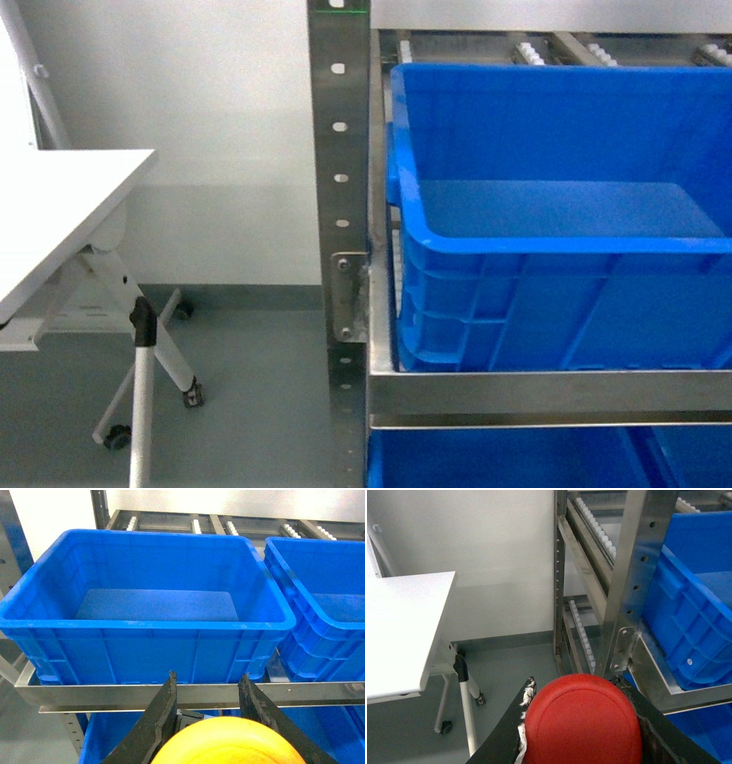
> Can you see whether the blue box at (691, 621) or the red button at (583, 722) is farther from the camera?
blue box
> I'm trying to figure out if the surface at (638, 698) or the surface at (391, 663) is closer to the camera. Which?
surface at (638, 698)
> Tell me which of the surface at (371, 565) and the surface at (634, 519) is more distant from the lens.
surface at (371, 565)
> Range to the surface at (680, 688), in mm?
381
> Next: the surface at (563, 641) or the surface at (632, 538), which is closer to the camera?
surface at (632, 538)
